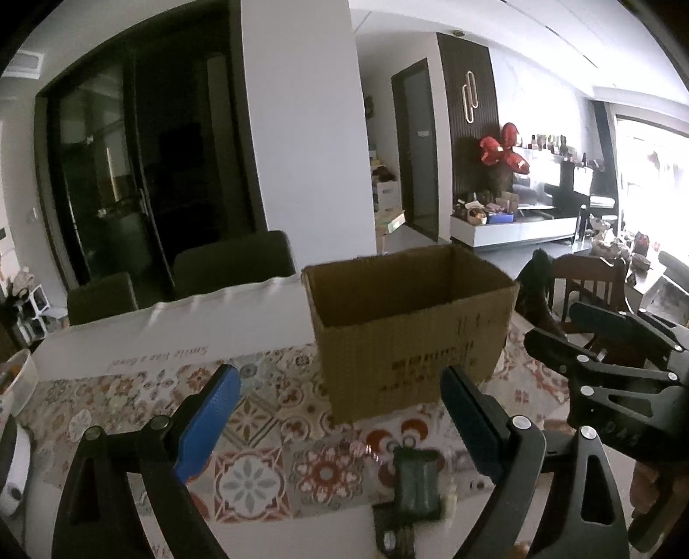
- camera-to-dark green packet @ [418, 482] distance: 20.1 cm
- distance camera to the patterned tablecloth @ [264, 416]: 31.3 cm
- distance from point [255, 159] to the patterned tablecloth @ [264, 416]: 123.9 cm
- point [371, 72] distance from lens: 298.6 cm
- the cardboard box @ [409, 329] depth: 24.3 cm
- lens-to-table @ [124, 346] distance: 46.6 cm
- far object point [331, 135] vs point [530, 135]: Point [530, 135]
